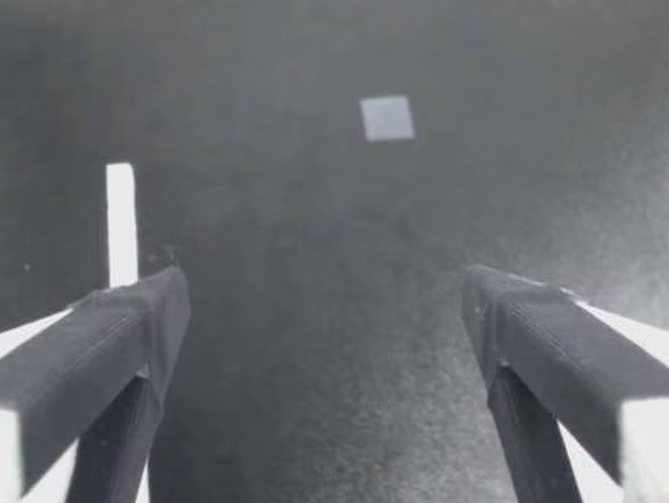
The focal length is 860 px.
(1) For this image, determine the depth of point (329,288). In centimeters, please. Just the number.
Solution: 30.9
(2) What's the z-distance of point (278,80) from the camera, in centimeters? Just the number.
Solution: 33.9
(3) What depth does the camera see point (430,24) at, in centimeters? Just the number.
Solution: 35.0
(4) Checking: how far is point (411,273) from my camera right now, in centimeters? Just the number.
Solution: 31.2
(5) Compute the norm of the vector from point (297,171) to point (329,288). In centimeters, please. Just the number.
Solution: 4.8
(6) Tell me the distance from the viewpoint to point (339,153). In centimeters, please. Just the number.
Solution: 32.8
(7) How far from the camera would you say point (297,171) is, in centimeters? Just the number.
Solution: 32.5
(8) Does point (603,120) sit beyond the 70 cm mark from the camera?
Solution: No.
